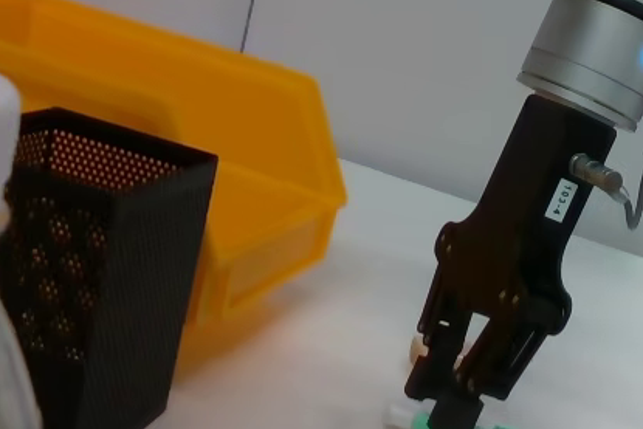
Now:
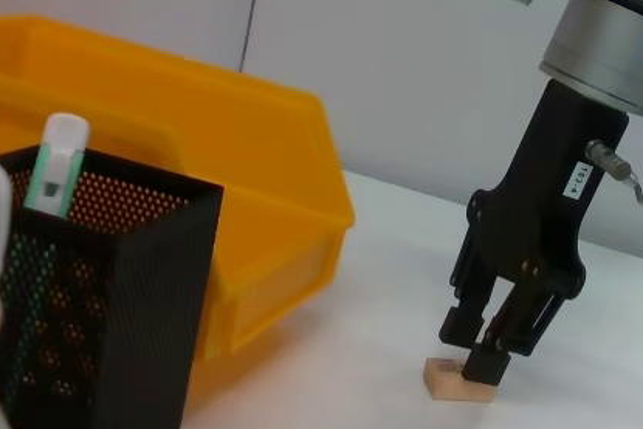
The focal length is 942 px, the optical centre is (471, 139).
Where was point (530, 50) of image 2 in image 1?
[526, 45]
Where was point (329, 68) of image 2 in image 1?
[327, 58]
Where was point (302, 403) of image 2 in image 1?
[290, 373]
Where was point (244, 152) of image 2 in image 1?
[240, 131]
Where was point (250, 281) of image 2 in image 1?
[242, 251]
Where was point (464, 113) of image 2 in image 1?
[459, 105]
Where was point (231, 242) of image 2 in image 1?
[225, 218]
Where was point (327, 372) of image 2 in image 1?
[315, 346]
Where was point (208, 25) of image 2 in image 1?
[209, 11]
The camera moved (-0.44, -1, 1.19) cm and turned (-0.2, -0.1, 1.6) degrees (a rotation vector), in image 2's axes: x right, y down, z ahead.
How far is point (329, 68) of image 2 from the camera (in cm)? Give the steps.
Same point in image 1: (327, 58)
Lens distortion: small
Corrected for the turn = (327, 58) rotated by (0.2, 0.1, -1.6) degrees = (326, 59)
Disparity in y = 59 - 68 = -9 px, too small to triangulate
Depth by eye ~ 82.9 cm
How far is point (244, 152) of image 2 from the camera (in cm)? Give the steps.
Same point in image 1: (240, 131)
Lens distortion: small
Corrected for the turn = (240, 131) rotated by (0.2, 0.1, -1.6) degrees = (242, 134)
Disparity in y = 134 - 152 = -18 px
Pixels from centre = 134 - 139 = -5 px
Depth = (focal length * move down - pixels from centre * move ahead) / disparity = (942 * (-1) - (-5) * 1.19) / (-18) = (-942 - (-5.95)) / (-18) = -936.05 / (-18) = 52.0 cm
